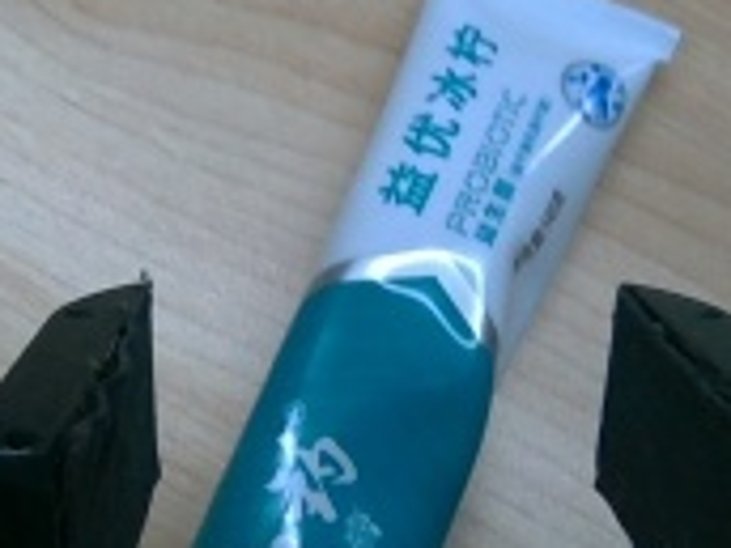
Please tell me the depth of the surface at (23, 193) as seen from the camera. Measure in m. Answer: about 0.161 m
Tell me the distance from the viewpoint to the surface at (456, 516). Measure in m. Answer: about 0.154 m
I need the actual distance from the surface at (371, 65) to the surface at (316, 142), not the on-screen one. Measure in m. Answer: about 0.019 m
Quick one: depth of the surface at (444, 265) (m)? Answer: about 0.145 m
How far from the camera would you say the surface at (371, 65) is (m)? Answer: about 0.175 m
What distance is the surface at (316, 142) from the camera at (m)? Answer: about 0.170 m
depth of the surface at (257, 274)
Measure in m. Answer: about 0.162 m
